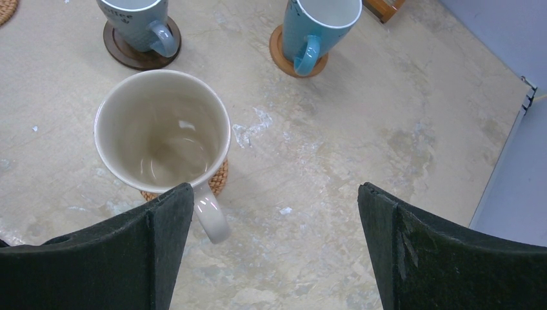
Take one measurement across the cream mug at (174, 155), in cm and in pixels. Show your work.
Real size ~ 8.5 cm
Edges: (149, 192), (216, 94)
Size in the image = sqrt((216 - 149)**2 + (192 - 94)**2) = 119 px
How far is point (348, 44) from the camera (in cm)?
44.2
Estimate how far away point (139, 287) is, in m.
0.09
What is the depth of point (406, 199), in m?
0.41
